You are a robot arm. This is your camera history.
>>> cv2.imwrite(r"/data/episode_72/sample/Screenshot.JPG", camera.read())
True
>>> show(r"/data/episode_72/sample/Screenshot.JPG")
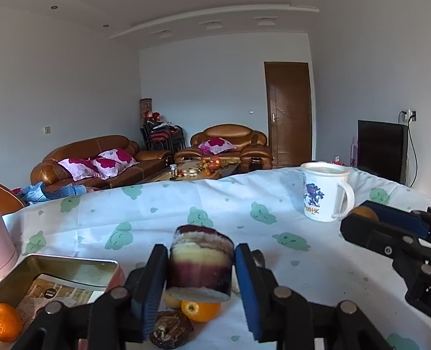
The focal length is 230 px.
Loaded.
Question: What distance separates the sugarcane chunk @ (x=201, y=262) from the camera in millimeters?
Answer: About 102 millimeters.

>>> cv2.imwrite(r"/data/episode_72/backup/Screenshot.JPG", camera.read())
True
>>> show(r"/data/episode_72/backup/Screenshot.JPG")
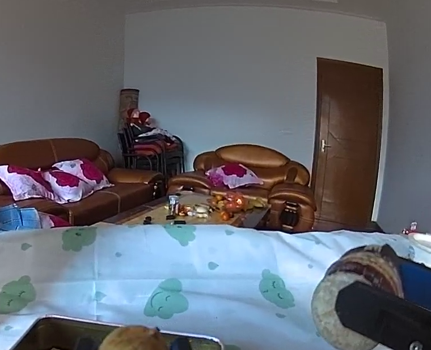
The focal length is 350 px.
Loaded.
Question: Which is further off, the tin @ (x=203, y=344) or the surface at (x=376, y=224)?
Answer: The surface at (x=376, y=224).

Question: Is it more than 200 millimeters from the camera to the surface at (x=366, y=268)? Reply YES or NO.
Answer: NO.

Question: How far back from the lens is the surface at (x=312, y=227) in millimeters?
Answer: About 3435 millimeters.

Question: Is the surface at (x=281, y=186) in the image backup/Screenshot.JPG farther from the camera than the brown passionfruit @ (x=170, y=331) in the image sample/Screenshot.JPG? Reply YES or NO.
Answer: YES.

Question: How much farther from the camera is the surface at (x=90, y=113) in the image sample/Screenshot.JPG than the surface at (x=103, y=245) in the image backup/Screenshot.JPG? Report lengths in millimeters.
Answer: 2637 millimeters.

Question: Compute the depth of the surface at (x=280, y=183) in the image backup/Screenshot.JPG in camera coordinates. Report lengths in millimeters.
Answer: About 3762 millimeters.

